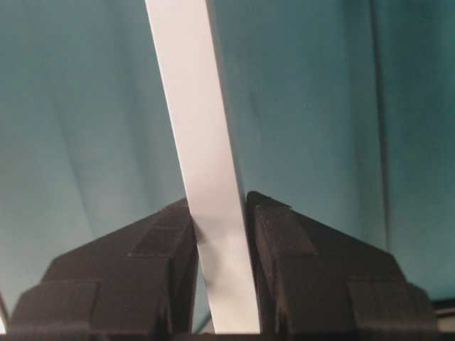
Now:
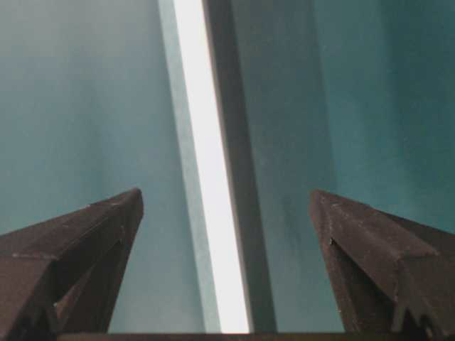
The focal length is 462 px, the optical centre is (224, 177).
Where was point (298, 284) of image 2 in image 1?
[259, 155]
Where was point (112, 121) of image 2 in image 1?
[139, 59]
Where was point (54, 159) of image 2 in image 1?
[103, 84]
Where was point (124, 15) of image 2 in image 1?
out of view
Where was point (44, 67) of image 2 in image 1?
[91, 23]
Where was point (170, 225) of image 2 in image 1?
hidden
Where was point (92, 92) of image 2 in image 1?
[125, 40]
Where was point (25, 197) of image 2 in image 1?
[87, 109]
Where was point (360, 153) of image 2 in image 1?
[296, 75]
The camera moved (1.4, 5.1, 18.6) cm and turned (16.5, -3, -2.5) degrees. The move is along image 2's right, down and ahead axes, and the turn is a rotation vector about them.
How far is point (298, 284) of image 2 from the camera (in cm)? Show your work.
Match in image 1: (259, 155)
Lens distortion: small
Without the rotation = (259, 155) rotated by (-16.5, 3, 2.5) degrees = (283, 293)
Parallax in x = 283 - 298 = -15 px
Pixels from centre = 283 - 224 = 59 px
Depth = (focal length × move right - pixels from centre × move ahead) / parallax = (462 × 1.4 - 59 × 18.6) / (-15) = (646.8 - 1097.4) / (-15) = -450.6 / (-15) = 30.0 cm
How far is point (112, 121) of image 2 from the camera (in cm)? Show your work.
Match in image 1: (139, 59)
Lens distortion: small
Without the rotation = (139, 59) rotated by (-16.5, 3, 2.5) degrees = (168, 192)
Parallax in y = 192 - 121 = 71 px
Pixels from centre = 192 - 177 = 15 px
Depth = (focal length × move down - pixels from centre × move ahead) / parallax = (462 × 5.1 - 15 × 18.6) / 71 = (2356.2 - 279) / 71 = 2077.2 / 71 = 29.3 cm
